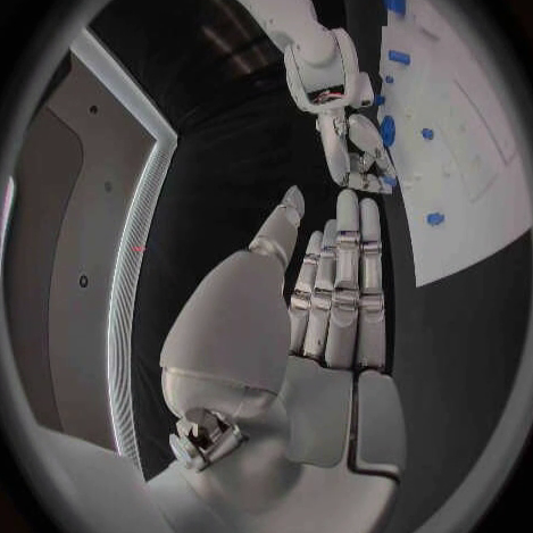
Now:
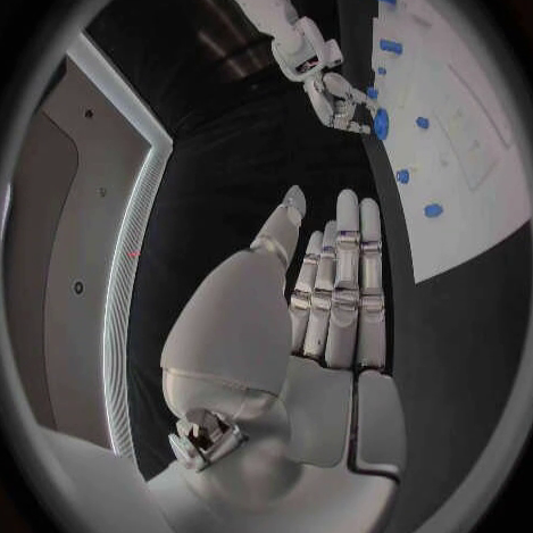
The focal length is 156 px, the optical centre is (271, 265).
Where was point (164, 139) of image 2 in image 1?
[168, 134]
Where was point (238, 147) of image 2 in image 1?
[243, 144]
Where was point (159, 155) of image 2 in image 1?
[164, 150]
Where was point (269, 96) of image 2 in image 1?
[275, 93]
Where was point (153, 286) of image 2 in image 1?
[158, 282]
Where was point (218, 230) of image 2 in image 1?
[223, 226]
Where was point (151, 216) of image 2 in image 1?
[155, 211]
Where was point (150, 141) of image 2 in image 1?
[155, 136]
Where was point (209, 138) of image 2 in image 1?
[214, 134]
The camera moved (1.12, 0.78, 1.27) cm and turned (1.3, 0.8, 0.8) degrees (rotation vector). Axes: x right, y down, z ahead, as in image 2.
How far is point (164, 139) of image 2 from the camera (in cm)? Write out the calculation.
In image 1: (168, 134)
Lens distortion: too large to triangulate
Estimated depth ≈ 135.4 cm
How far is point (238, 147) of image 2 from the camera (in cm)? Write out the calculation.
In image 1: (243, 144)
Lens distortion: too large to triangulate
Estimated depth ≈ 95.1 cm
